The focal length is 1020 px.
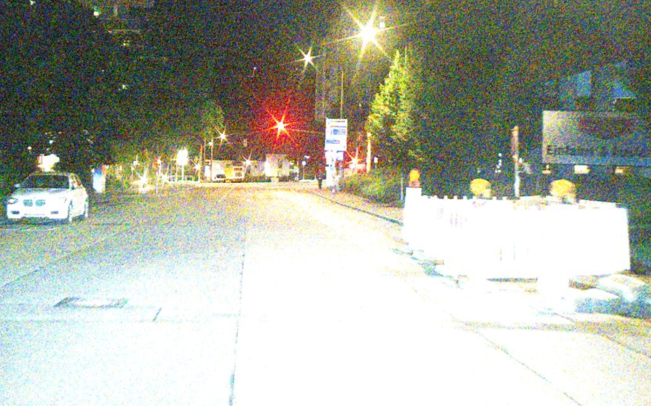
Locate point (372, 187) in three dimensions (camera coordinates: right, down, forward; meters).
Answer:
(3.04, -0.99, 67.24)

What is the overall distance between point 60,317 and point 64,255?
7.51 metres

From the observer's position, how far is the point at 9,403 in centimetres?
677

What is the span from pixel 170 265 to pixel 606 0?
8.92m

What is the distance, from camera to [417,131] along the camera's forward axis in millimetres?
41184

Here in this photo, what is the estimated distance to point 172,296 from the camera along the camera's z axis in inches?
495

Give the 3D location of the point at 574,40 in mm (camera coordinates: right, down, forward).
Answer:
(9583, -6006, 39678)

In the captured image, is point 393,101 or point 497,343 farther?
point 393,101

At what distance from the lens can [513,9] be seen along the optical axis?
36.6m

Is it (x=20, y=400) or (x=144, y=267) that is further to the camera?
(x=144, y=267)

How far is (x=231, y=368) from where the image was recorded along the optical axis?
320 inches

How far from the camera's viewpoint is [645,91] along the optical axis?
17325 mm

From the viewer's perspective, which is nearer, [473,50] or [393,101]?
[473,50]

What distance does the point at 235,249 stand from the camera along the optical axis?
20197mm

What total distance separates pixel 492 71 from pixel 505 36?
1579mm

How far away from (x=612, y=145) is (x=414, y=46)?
1836 cm

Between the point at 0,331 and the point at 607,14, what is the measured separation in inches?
469

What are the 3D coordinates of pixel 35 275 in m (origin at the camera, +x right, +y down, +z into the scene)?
(-4.22, 1.00, 14.65)

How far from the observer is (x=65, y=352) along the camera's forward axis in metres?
8.69

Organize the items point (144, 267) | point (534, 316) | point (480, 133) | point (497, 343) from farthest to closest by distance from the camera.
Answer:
1. point (480, 133)
2. point (144, 267)
3. point (534, 316)
4. point (497, 343)

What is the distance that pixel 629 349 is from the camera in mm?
9811

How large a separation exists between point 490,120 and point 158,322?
89.5 ft

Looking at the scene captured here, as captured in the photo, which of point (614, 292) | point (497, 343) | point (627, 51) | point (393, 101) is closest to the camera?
point (497, 343)
